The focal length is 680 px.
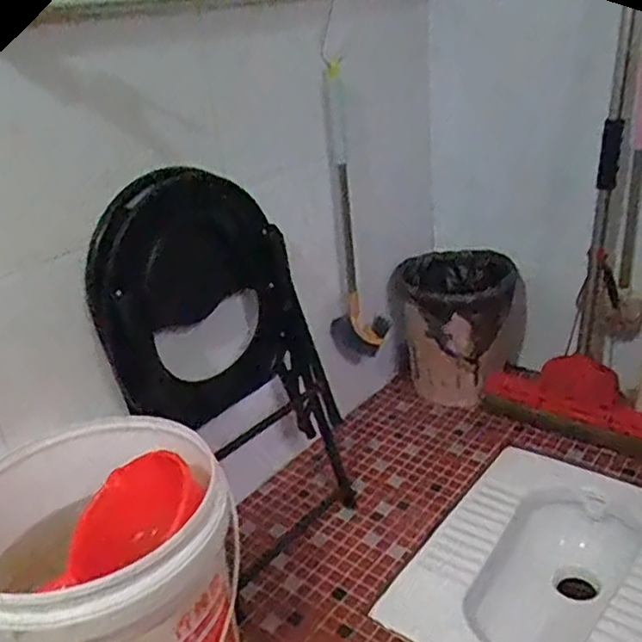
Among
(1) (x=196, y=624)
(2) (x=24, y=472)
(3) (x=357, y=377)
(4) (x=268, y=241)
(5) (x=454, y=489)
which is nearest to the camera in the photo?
(1) (x=196, y=624)

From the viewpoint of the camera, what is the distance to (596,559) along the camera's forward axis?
1.19 metres

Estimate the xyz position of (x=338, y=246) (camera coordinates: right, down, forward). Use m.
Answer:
(0.032, -0.136, 1.234)

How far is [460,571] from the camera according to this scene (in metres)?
1.09

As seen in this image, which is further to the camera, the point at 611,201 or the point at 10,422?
the point at 611,201

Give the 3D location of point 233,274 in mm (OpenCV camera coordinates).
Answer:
(-138, -74, 1069)

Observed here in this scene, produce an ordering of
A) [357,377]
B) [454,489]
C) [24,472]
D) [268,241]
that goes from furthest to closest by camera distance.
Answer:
1. [357,377]
2. [454,489]
3. [268,241]
4. [24,472]

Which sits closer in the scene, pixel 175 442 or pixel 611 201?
pixel 175 442

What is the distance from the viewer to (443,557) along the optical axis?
1100mm

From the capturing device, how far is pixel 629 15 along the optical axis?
0.85 metres

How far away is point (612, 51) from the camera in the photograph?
86.2 centimetres

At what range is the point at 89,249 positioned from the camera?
0.88 metres

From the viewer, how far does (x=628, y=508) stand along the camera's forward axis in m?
1.18

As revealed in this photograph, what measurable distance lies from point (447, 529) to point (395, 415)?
1.018 ft

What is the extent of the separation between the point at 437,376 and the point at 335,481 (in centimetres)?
32.1

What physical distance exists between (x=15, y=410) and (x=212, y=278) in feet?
1.15

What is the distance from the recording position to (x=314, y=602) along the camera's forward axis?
3.439 ft

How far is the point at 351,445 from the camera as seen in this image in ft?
4.35

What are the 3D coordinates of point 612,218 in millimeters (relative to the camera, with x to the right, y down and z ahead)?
(467, -165, 1086)

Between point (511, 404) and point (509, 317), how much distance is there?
183mm

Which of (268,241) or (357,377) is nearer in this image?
(268,241)

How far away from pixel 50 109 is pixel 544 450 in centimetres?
106.0

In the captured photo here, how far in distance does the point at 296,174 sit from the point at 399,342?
0.43 m
